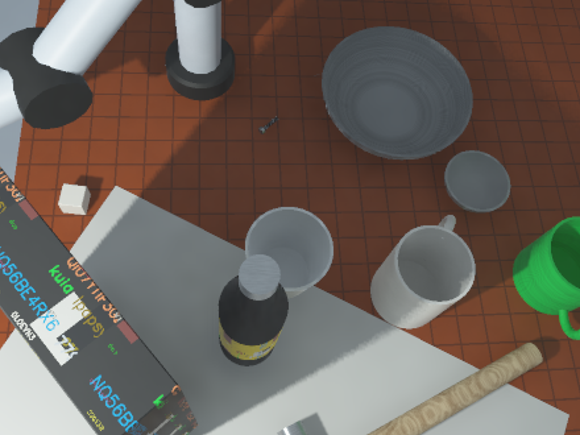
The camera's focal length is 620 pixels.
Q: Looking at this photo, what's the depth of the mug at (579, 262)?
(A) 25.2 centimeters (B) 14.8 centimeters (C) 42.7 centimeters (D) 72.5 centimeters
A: D
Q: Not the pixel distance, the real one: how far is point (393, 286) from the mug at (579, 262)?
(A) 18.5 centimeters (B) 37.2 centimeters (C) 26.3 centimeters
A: C
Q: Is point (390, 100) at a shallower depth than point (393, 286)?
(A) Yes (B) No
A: B
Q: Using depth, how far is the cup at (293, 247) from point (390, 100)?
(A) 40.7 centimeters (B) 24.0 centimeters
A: B
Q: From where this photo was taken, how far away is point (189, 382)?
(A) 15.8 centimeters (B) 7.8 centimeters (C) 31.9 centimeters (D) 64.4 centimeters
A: D
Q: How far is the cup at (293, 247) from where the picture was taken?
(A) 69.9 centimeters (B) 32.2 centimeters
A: A
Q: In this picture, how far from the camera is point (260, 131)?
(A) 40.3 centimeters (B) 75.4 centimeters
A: B
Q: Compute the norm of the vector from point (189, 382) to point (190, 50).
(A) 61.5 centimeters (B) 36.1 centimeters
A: B
